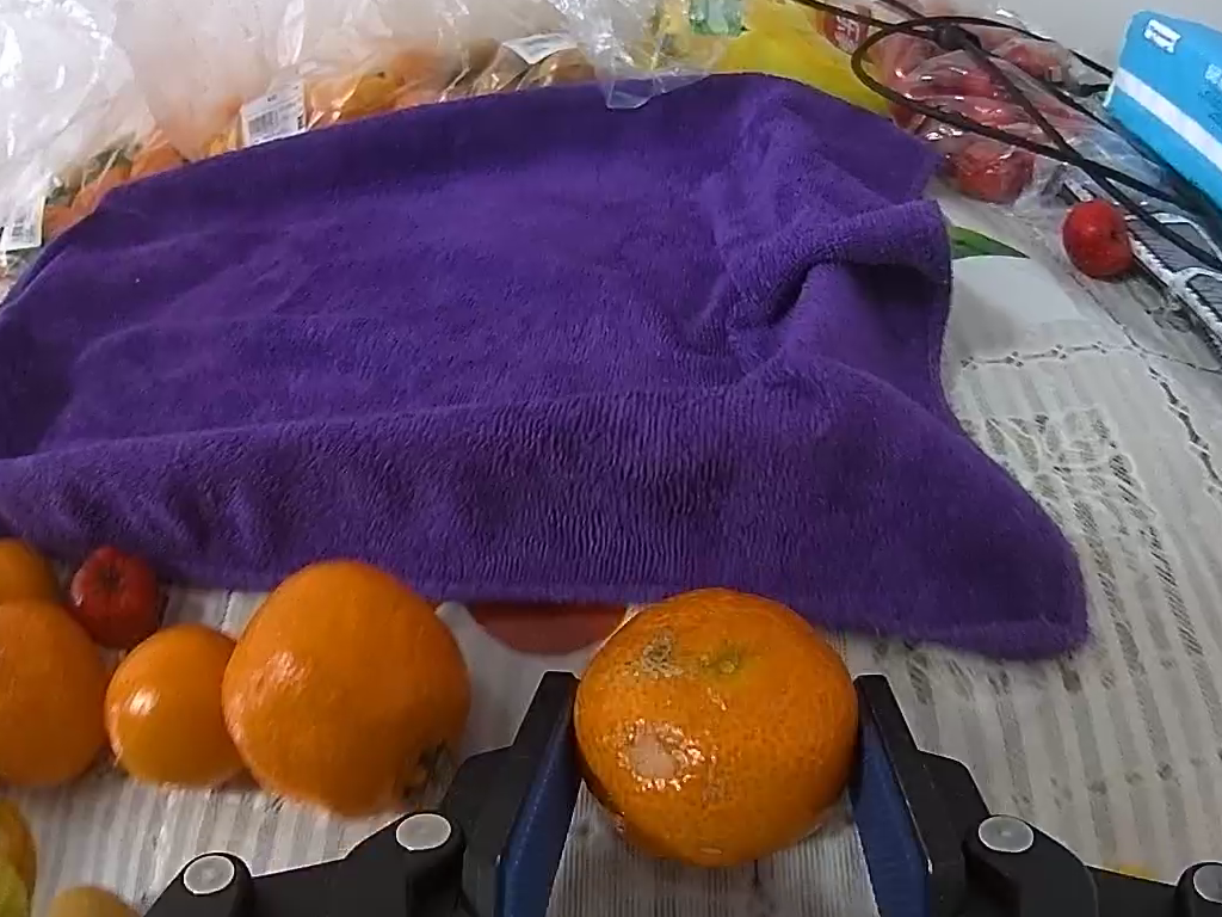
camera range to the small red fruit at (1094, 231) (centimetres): 21.5
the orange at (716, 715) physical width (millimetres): 39
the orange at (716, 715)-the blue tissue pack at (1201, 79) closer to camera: orange
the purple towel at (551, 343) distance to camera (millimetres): 194
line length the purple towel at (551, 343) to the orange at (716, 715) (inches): 5.2
